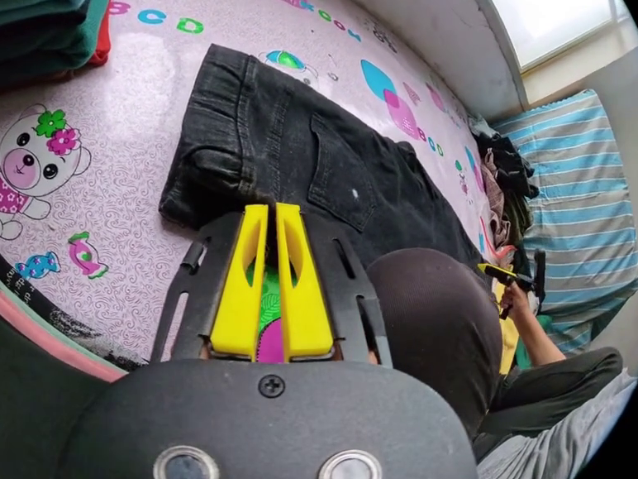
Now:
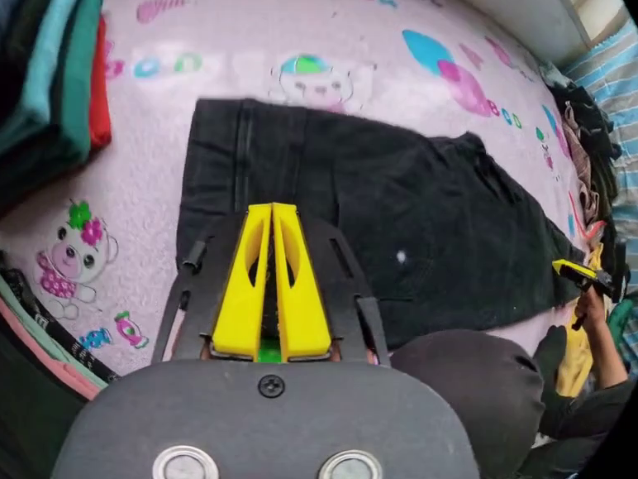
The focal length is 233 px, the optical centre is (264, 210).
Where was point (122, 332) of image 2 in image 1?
[75, 257]
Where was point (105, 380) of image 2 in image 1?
[46, 318]
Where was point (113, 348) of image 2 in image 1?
[59, 278]
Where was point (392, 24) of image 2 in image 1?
[354, 52]
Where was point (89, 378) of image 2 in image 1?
[26, 312]
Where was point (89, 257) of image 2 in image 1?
[52, 167]
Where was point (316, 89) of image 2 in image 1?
hidden
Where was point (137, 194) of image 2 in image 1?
[123, 115]
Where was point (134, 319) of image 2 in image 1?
[93, 242]
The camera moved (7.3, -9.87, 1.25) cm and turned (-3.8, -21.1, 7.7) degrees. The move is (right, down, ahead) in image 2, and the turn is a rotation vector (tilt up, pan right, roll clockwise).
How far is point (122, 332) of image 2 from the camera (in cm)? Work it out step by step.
Same point in image 1: (75, 257)
Lens distortion: too large to triangulate
Depth by eye ≈ 23.8 cm
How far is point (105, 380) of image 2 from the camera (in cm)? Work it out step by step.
Same point in image 1: (46, 318)
Lens distortion: too large to triangulate
Depth by eye ≈ 19.8 cm
